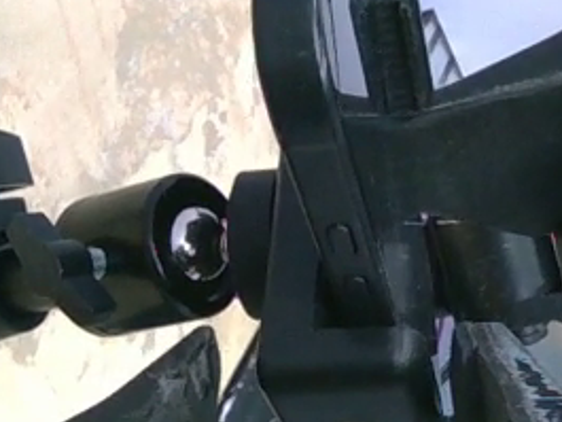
Q1. Which is nearer to us in this shot, the spot at (312, 395) or the spot at (96, 418)?
A1. the spot at (96, 418)

Q2. Which is nearer to us in this shot, the spot at (22, 287) or the spot at (18, 384)?
A2. the spot at (22, 287)

Q3. Which is nearer to us in this shot, the spot at (285, 272) or the spot at (20, 56)?
A3. the spot at (285, 272)

